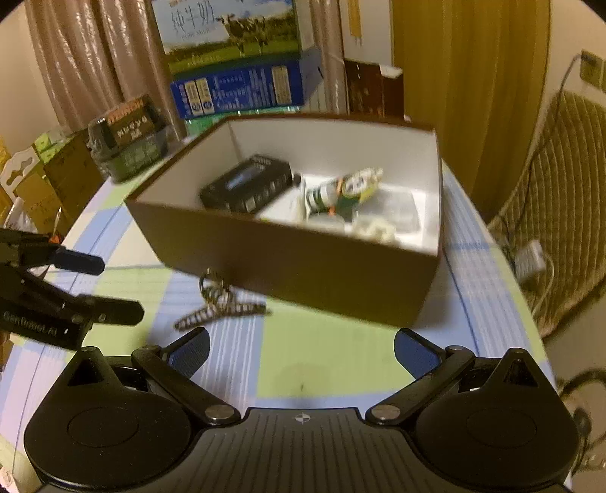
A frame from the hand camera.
Prompt: Locate a black carton with one point. If it isn't there, say absent.
Response: x=248, y=188

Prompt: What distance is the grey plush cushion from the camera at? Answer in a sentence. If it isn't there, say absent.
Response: absent

Prompt: What's the range from the camera to the hair clip? Tell me briefly. If it isn't there, say absent.
Response: 12.3 in from the camera.

Prompt: Tell me the distance from the camera to the brown open box at x=303, y=266. Tell me briefly. If it isn't there, say absent.
Response: 9.8 in from the camera.

